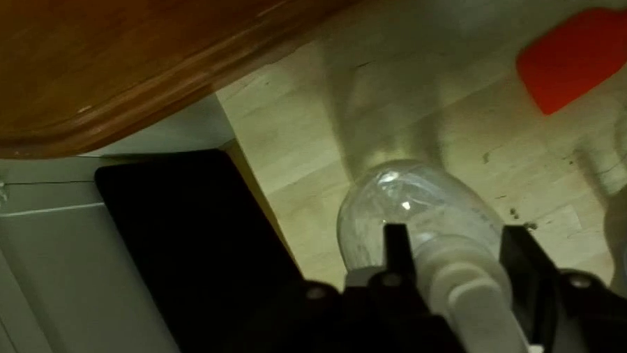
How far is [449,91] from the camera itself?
0.415 m

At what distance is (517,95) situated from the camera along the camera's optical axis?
40.4cm

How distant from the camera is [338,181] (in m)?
0.435

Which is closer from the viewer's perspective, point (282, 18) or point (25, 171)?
point (282, 18)

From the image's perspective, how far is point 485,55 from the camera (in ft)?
1.340

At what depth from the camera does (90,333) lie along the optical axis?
74.2cm

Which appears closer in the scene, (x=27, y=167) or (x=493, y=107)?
(x=493, y=107)

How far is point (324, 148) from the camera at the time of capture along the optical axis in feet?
1.432

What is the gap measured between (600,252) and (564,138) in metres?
0.097

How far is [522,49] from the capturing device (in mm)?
401

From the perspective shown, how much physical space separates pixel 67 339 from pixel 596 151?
0.675 metres

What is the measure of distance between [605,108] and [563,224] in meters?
0.098

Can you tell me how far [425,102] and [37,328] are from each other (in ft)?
1.849

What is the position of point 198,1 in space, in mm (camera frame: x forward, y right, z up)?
(286, -61, 93)

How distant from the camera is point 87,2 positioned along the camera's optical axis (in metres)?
0.296

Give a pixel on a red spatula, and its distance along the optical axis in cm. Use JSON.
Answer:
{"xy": [578, 56], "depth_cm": 38.8}

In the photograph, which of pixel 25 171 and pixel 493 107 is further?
pixel 25 171

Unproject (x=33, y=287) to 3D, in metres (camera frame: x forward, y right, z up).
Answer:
(0.696, -0.362, -0.146)
